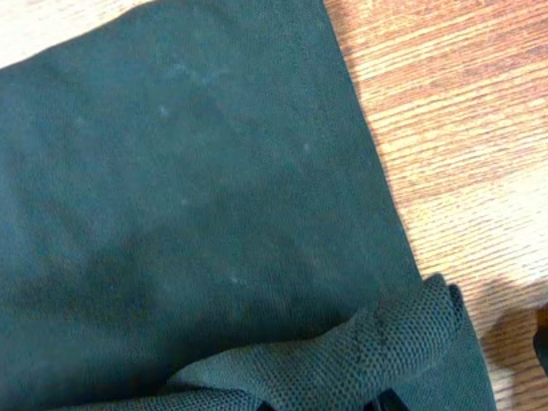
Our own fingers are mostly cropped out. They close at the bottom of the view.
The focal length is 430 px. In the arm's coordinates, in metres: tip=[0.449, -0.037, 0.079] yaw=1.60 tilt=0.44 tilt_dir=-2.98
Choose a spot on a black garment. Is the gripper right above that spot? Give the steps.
Black garment: pixel (155, 220)
Spot straight below the gripper: (332, 397)
Gap right in the image ≈ -0.081 m
Gap up in the image ≈ 0.043 m
Image right, in the arm's axes = (cos(yaw), sin(yaw)) = (cos(1.60), sin(1.60)) = (-0.029, 1.000)
Image up, in the arm's axes = (-sin(yaw), cos(yaw)) = (-1.000, -0.029)
Move = gap right × image right + gap up × image up = -0.081 × (-0.029, 1.000) + 0.043 × (-1.000, -0.029) = (-0.041, -0.082) m
New position = tip + move = (0.449, -0.037) + (-0.041, -0.082) = (0.408, -0.119) m
Length of the move = √((-0.041)² + (-0.082)²) = 0.092 m
Lined up (within 0.02 m)? 0.092 ≥ 0.02, so no
